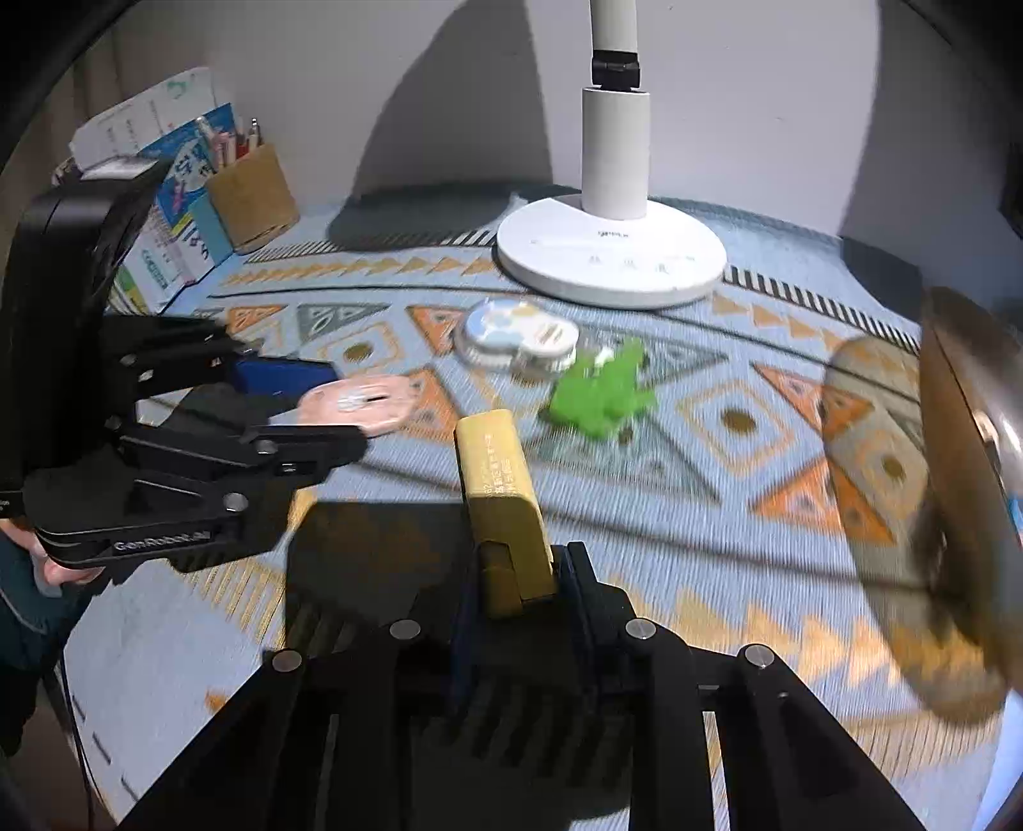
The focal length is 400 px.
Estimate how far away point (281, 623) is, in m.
0.121
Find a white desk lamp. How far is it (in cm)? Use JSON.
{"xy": [609, 246], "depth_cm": 21.6}
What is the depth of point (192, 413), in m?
0.195
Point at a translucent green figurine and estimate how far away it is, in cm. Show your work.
Location: (591, 399)
Edges: (548, 409), (636, 382)
Apparent span = sqrt((636 - 548)**2 + (409 - 382)**2) = 92 px
True span ~ 3.8 cm
Depth = focal length * true span / apparent span = 400 * 3.8 / 92 = 16.5 cm
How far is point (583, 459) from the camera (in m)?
0.153
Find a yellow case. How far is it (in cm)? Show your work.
Location: (506, 518)
Edges: (470, 519), (537, 504)
Apparent span = sqrt((537 - 470)**2 + (519 - 504)**2) = 69 px
True span ~ 2.3 cm
Depth = focal length * true span / apparent span = 400 * 2.3 / 69 = 13.3 cm
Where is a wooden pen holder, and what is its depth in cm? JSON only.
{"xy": [250, 194], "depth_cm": 29.8}
